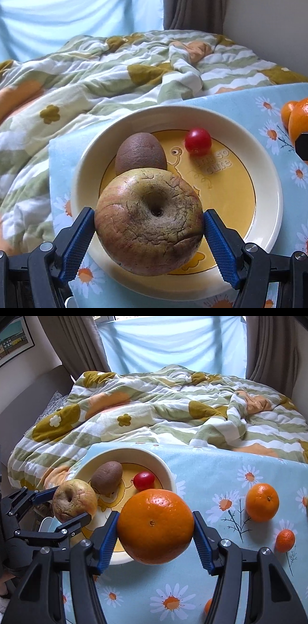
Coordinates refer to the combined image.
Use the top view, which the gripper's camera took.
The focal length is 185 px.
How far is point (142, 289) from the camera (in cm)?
10.7
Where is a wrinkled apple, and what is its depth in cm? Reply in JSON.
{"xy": [149, 222], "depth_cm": 9.4}
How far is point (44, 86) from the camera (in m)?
0.60
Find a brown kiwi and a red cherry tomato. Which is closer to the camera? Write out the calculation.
Brown kiwi: pixel (140, 155), depth ~ 16.3 cm
Red cherry tomato: pixel (198, 142), depth ~ 18.7 cm
Comparison: 16.3 < 18.7
Closer: brown kiwi
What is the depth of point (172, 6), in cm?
95.4
